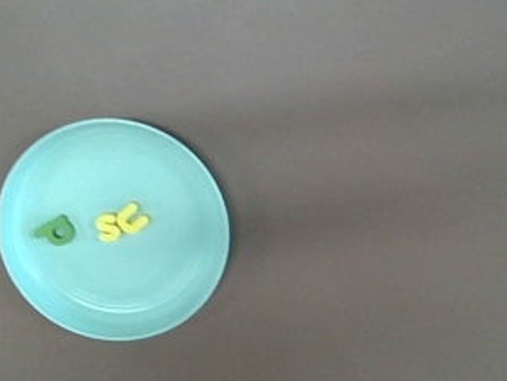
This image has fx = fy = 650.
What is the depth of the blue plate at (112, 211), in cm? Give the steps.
Physical span ≈ 19.6 cm
Edge pixels: (113, 120), (113, 339)
Span in pixels = 339 - 120 = 219 px
Distance from the camera = focal length · physical span / span in pixels = 650 · 19.6 / 219 = 58.2 cm
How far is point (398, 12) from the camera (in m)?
0.53
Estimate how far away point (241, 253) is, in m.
0.58
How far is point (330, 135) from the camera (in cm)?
55.3
